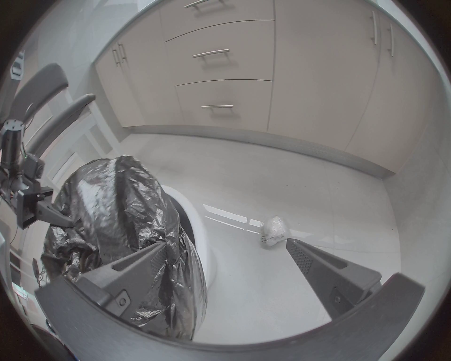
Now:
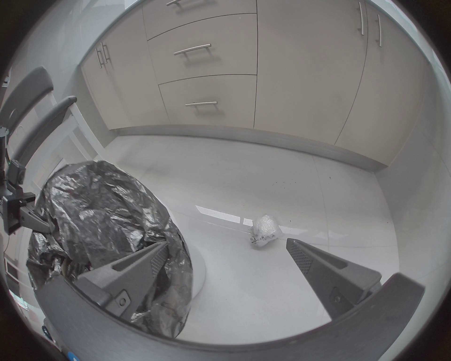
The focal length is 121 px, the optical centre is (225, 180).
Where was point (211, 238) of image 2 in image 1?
[223, 236]
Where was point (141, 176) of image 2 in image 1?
[155, 174]
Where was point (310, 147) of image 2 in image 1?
[321, 152]
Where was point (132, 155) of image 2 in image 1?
[146, 152]
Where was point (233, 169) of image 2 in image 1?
[246, 171]
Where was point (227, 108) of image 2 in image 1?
[242, 112]
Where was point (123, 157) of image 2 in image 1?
[138, 154]
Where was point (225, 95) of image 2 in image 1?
[241, 99]
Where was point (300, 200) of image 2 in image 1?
[309, 204]
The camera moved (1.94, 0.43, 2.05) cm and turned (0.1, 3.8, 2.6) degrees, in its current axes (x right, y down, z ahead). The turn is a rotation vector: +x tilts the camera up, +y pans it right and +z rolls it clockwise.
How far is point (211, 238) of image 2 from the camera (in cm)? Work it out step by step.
Match in image 1: (223, 236)
Lens distortion: small
Corrected for the turn = (223, 236) rotated by (-0.1, -3.8, -2.6) degrees = (218, 237)
Parallax in x = 218 - 211 = 7 px, too small to triangulate
Depth ~ 34.0 cm
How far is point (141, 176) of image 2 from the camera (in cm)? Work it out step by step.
Match in image 1: (155, 174)
Lens distortion: too large to triangulate
Depth ~ 52.4 cm
